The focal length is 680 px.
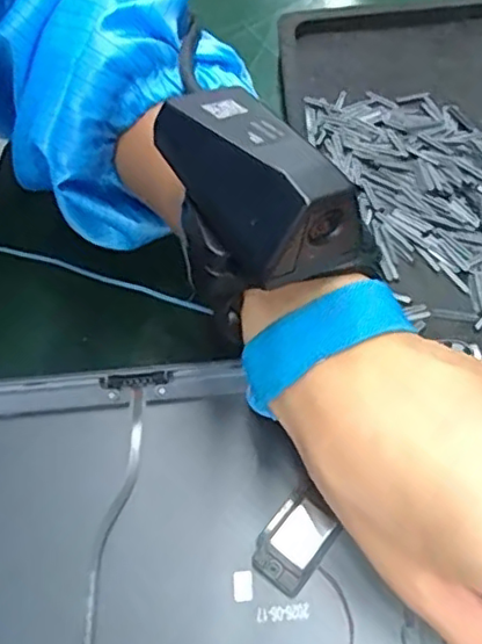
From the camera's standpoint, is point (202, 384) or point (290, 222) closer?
point (290, 222)

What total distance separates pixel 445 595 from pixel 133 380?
136 millimetres

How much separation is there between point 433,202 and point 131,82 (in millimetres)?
159

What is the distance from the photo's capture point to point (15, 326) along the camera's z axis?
341mm

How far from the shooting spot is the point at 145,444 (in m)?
0.26

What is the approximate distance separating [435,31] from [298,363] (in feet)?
0.94

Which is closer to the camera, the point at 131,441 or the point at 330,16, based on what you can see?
the point at 131,441

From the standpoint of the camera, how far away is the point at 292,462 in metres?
0.24

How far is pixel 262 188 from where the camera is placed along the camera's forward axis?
0.18 meters

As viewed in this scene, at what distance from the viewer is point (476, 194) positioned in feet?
1.06

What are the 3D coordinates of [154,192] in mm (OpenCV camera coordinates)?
(-33, -51, 267)

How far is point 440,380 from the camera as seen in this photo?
0.18 m

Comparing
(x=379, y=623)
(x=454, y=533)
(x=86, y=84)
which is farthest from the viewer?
(x=86, y=84)

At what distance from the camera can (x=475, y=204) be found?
0.32 metres

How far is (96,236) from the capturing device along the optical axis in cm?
29.0

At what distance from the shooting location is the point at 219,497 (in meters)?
0.24

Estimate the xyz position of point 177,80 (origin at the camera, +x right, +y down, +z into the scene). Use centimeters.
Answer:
(-2.3, -8.8, 24.7)

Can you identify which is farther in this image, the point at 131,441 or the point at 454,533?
the point at 131,441

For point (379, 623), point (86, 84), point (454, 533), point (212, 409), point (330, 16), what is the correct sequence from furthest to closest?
point (330, 16) → point (212, 409) → point (86, 84) → point (379, 623) → point (454, 533)

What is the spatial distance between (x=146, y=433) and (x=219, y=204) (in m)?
0.11

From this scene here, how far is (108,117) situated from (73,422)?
0.11m

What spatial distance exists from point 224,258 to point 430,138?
19.9 centimetres

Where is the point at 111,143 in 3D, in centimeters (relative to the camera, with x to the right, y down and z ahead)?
(-4.8, -6.7, 25.8)
